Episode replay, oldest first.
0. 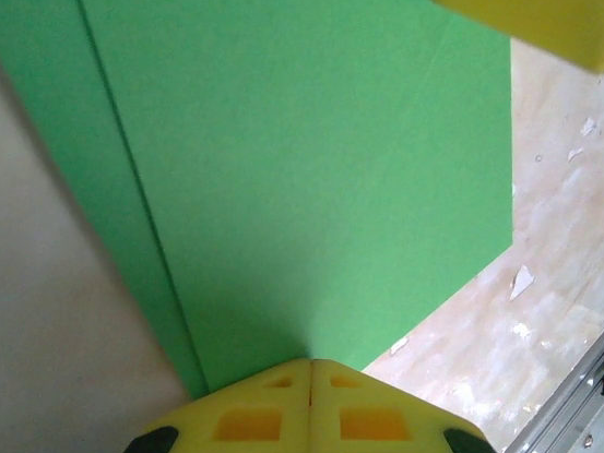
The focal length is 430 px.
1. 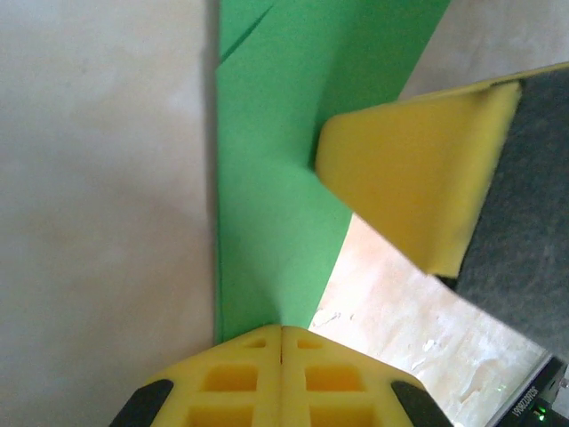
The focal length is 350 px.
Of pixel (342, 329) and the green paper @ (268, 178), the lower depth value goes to the green paper @ (268, 178).
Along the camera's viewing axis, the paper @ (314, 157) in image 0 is 3.0 in out.
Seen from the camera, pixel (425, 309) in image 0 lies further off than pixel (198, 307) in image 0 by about 1.7 in.
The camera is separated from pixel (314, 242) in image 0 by 3.3 in.
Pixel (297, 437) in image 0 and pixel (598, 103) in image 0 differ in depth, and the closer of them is pixel (297, 437) in image 0.
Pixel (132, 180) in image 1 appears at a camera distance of 2.4 in.
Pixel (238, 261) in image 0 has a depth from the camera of 2.9 in.
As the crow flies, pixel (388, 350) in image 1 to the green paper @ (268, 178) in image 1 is 3.8 in.
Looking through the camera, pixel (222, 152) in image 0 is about 2.6 in away.
